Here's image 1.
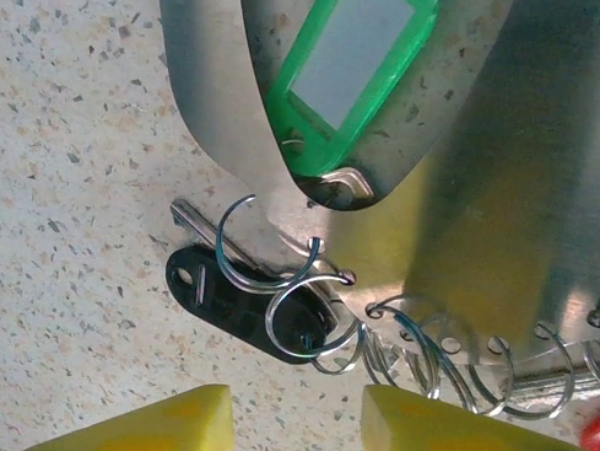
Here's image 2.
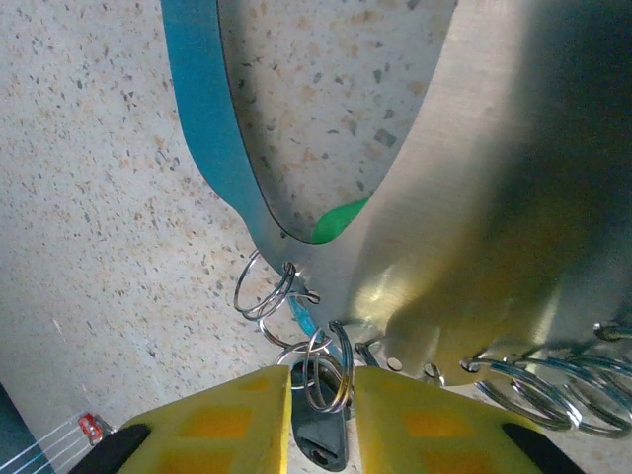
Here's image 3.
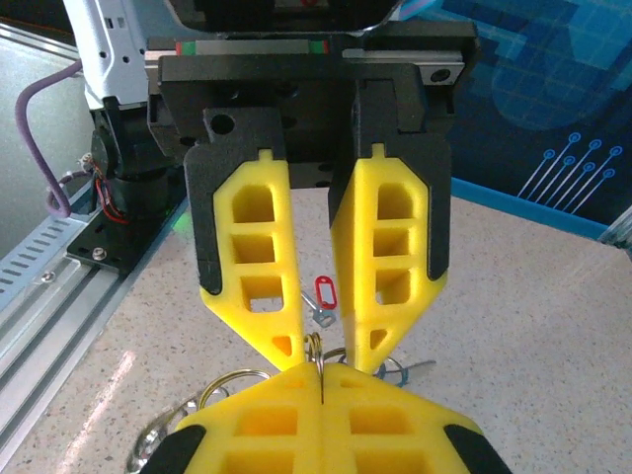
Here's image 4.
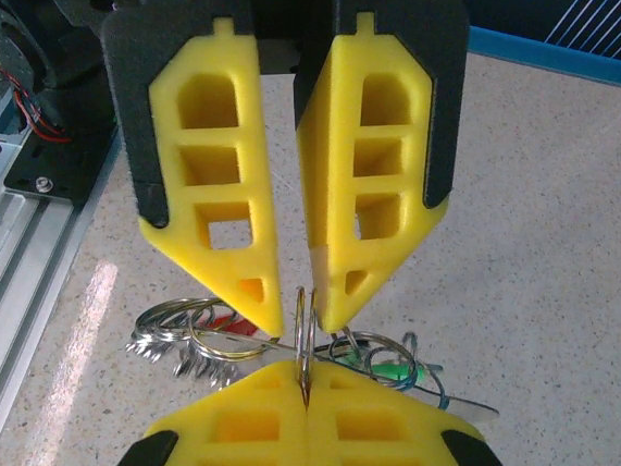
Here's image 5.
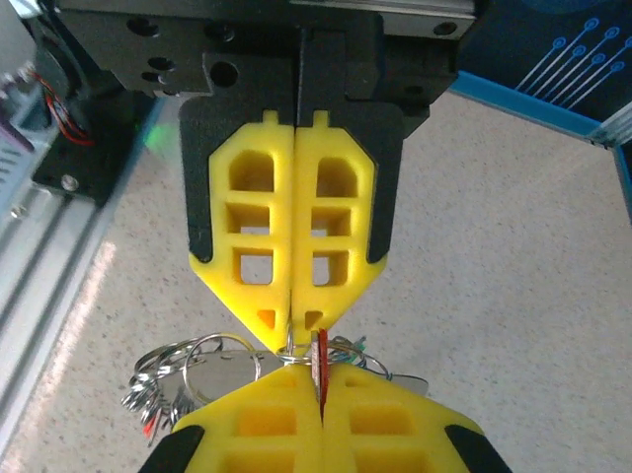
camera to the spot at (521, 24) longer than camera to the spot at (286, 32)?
yep
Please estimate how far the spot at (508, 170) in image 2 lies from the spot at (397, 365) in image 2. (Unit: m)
Best guess: 0.056 m.
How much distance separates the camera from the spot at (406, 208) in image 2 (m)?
Estimated at 0.083 m.
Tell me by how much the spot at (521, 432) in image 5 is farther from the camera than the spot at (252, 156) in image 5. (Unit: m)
About 0.315 m further away.
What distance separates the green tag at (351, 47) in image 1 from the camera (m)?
Roughly 0.092 m from the viewpoint.
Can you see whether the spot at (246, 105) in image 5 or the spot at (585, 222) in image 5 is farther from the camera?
Looks like the spot at (585, 222) in image 5.
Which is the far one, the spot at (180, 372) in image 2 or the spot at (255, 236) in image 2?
My answer is the spot at (180, 372) in image 2.
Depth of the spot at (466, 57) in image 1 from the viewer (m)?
Estimated at 0.089 m.
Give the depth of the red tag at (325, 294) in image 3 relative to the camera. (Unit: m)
0.452 m or so.
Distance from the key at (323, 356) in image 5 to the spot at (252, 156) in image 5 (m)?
The distance is about 0.049 m.
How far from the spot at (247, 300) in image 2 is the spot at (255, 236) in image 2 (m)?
Around 0.028 m.
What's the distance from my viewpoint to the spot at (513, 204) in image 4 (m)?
0.470 m.
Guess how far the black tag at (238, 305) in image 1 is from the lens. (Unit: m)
Looks like 0.126 m.
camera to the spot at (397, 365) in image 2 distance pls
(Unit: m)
It's roughly 0.100 m from the lens.
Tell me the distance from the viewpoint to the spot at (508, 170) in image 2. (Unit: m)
0.069 m or so.
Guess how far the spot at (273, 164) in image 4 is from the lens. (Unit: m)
Looks like 0.435 m.
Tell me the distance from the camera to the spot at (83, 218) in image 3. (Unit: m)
The camera is 0.448 m from the spot at (83, 218) in image 3.
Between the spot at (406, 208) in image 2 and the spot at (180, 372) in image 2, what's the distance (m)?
0.149 m
